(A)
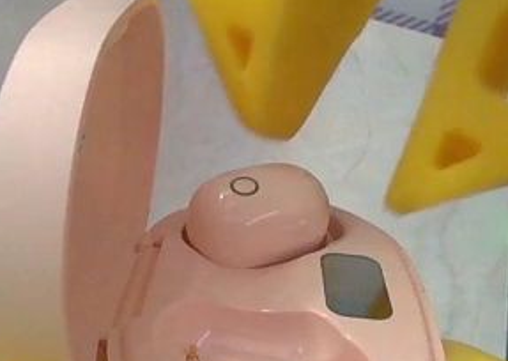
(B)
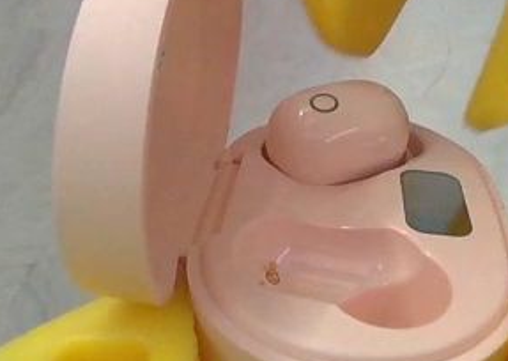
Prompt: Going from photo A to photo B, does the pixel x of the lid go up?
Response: yes

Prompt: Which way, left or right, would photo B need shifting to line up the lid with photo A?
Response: left

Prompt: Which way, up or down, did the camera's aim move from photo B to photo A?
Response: up

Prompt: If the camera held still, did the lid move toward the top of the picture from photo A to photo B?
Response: yes

